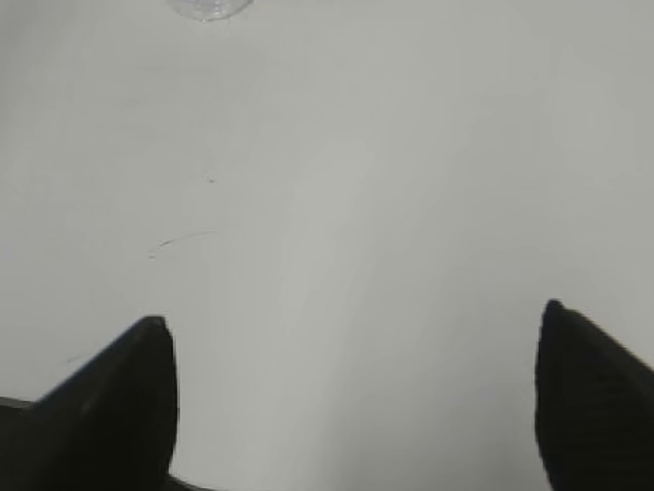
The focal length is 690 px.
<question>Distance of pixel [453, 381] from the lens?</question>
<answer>315mm.</answer>
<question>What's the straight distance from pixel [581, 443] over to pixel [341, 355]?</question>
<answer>226mm.</answer>
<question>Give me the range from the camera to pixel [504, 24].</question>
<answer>446mm.</answer>
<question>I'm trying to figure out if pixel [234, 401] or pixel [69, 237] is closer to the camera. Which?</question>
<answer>Pixel [234, 401].</answer>
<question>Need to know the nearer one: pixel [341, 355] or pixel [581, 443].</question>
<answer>Pixel [581, 443].</answer>
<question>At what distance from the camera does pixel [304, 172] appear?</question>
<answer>382mm.</answer>
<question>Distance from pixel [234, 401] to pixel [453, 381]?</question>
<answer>99mm.</answer>
